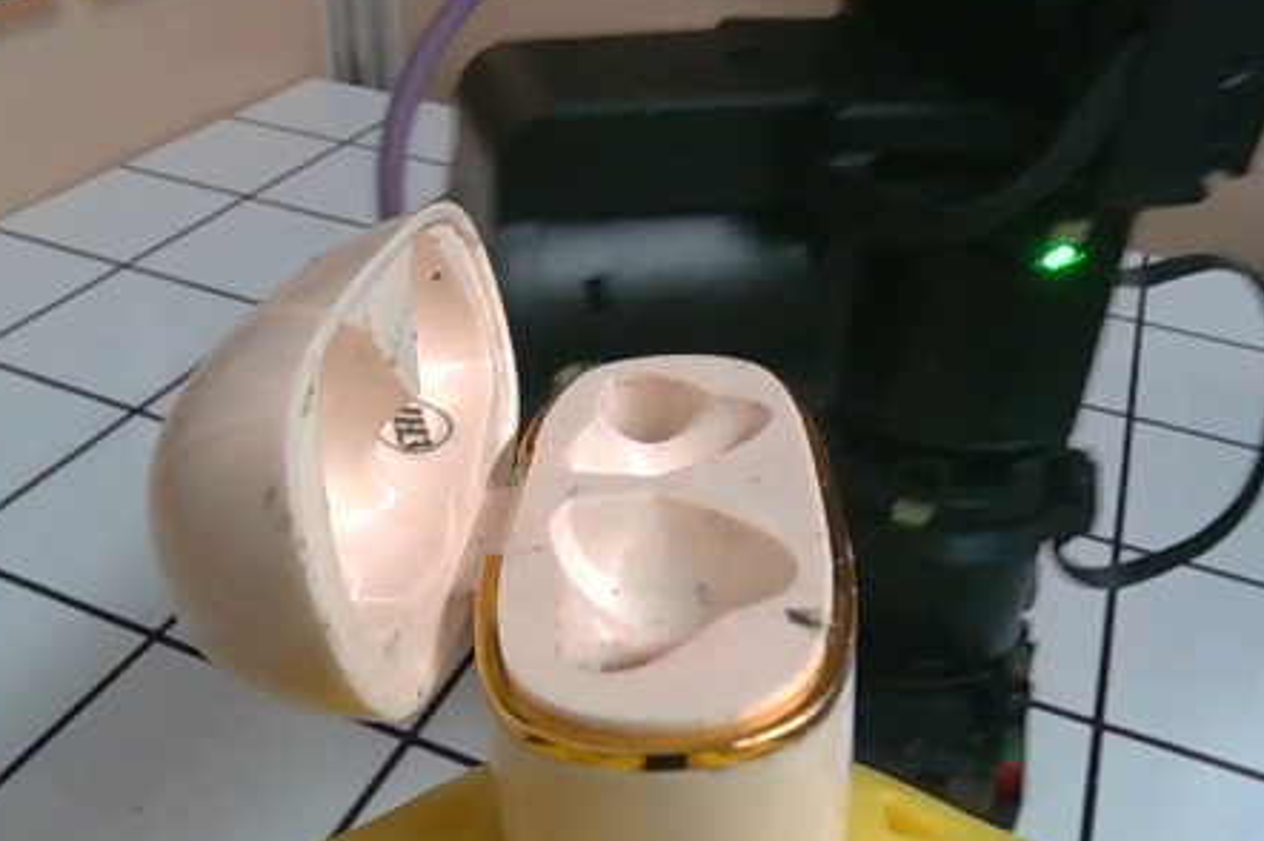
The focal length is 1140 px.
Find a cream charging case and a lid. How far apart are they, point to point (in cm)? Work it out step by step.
Cream charging case: pixel (642, 559), depth ≈ 7.4 cm
Lid: pixel (333, 447), depth ≈ 8.4 cm
Gap across the image ≈ 2.4 cm
Depth gap = 8.4 − 7.4 = 1.0 cm
Total distance = √(gap across the image² + depth gap²) = √(2.4² + 1.0²) = 2.6 cm
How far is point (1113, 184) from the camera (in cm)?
17.0
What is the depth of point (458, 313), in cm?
9.6
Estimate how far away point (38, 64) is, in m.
0.627
